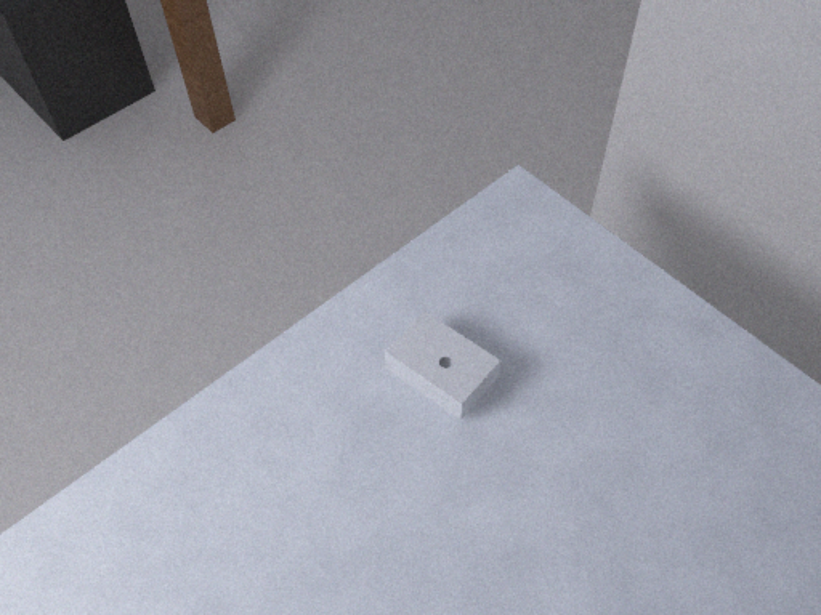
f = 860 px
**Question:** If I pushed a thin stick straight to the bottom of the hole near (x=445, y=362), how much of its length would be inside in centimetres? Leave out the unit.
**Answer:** 2.0

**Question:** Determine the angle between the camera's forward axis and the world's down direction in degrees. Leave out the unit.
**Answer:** 35

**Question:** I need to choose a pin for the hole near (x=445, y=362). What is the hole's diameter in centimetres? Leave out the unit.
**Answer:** 1.4

